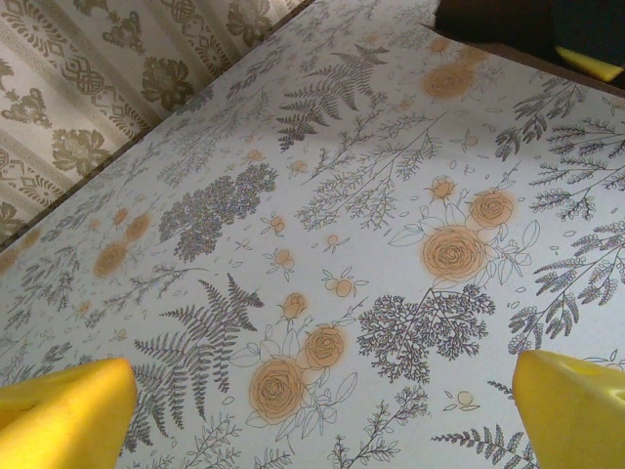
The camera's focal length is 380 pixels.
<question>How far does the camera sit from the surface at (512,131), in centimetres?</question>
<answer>roughly 28.6 centimetres</answer>
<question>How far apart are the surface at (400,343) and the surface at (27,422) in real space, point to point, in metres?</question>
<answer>roughly 0.203 metres</answer>
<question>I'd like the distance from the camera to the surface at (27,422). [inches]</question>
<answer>roughly 2.5 inches</answer>
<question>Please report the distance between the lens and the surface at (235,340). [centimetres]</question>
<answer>roughly 28.1 centimetres</answer>
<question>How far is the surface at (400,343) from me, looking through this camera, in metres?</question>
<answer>roughly 0.236 metres</answer>
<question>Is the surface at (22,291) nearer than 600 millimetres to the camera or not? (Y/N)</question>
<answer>Y</answer>
